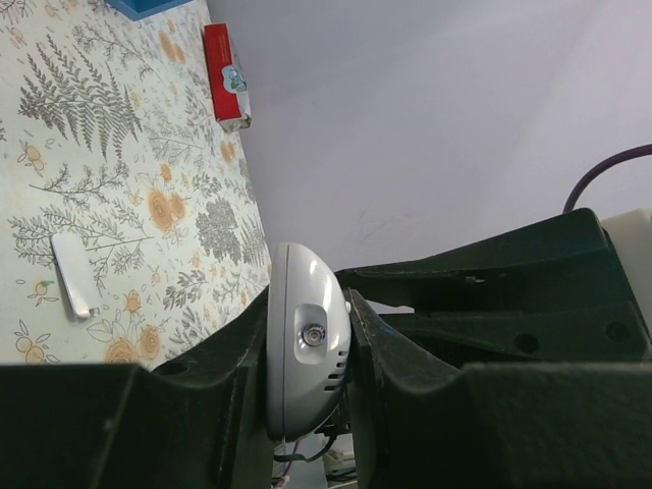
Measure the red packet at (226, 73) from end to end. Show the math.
Physical span ≈ 18.6 cm
Edges: (218, 24), (236, 130)
Apparent span = √((236 − 218)² + (130 − 24)²) = 108 px
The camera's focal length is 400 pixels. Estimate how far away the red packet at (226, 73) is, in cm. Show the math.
Distance = focal length × physical span ÷ apparent span = 400 × 18.6 ÷ 108 = 68.9 cm
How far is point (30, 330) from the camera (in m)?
0.23
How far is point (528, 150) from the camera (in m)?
0.74
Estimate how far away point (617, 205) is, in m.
0.73
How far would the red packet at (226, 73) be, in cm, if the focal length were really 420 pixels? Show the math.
Distance = focal length × physical span ÷ apparent span = 420 × 18.6 ÷ 108 = 72.3 cm
